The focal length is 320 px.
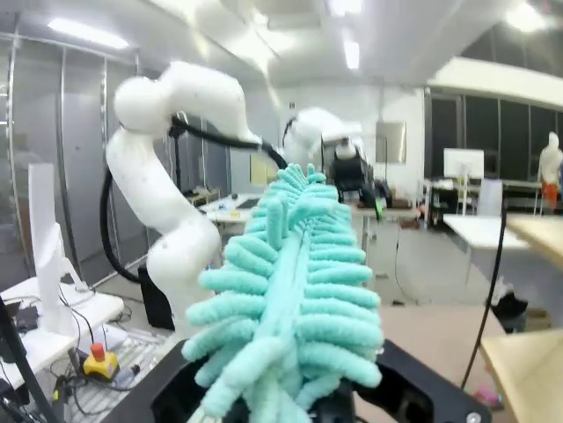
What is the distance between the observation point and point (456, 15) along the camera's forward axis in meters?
2.199

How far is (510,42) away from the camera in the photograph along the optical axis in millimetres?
4116

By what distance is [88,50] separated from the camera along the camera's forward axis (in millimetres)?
2676

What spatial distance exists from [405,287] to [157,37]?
12.234ft

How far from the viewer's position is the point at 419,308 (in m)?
0.789

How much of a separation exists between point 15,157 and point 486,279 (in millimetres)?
4887

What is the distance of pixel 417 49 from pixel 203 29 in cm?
259.4

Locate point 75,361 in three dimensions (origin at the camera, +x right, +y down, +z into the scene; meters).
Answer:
(-0.586, 0.396, 0.697)

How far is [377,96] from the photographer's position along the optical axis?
5367 millimetres

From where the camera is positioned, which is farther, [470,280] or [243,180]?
[243,180]

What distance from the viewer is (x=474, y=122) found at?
5.332 metres

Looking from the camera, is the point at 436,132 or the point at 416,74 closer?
the point at 416,74

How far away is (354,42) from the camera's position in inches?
131.17

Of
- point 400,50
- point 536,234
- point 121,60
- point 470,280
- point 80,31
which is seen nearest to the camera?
point 536,234

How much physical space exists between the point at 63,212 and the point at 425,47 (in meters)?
4.543

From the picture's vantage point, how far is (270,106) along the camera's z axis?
5.490 meters

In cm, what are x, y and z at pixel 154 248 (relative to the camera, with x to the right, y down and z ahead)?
(-25.9, 5.4, 60.4)

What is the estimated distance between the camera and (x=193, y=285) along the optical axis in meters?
0.648

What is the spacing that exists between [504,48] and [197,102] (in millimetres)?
6378

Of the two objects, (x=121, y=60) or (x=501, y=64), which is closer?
(x=121, y=60)

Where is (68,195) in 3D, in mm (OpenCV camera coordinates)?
(-2241, -275, 2781)

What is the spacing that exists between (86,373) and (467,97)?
685.9 centimetres

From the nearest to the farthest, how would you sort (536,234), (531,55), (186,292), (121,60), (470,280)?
1. (536,234)
2. (186,292)
3. (470,280)
4. (121,60)
5. (531,55)
